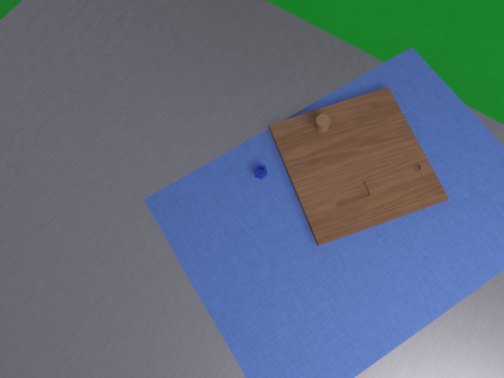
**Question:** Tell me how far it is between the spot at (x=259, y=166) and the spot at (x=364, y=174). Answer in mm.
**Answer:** 162 millimetres

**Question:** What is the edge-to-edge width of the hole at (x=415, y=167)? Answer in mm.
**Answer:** 14 millimetres

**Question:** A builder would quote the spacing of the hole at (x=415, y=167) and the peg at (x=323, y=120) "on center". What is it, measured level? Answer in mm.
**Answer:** 158 millimetres

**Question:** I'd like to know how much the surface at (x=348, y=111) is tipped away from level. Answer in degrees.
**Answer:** 0°

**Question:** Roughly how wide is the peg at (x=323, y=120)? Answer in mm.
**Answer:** 23 millimetres

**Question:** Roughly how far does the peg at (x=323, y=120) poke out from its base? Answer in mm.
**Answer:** 19 millimetres

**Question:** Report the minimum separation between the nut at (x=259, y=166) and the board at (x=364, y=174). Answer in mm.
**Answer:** 29 millimetres

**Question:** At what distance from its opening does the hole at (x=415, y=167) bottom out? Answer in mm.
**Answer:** 4 millimetres

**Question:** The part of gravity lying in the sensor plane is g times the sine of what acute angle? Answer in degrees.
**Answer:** 20°

